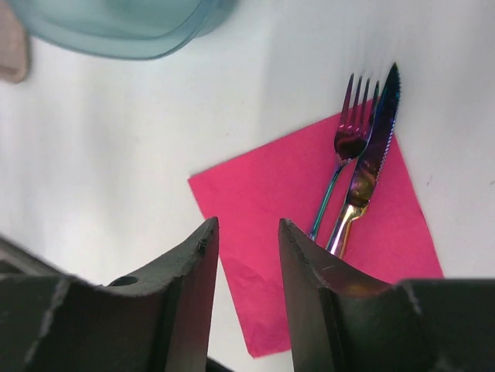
Ignoring sideways offset, the utensil near (x=370, y=163) is ahead of the fingertips along the tool axis by 84 millimetres.
Projected onto the approach axis, the distance from the fingertips to the fork near (x=353, y=133) comes to 102 millimetres.
The left-right offset of the utensil near (x=370, y=163) with respect to the end effector is 95 millimetres to the right.
The pink paper near (x=279, y=180) is located 134 millimetres from the end effector's fingertips.
For the fingers to line up with the fork near (x=353, y=133), the hand should shift 82 millimetres to the right.
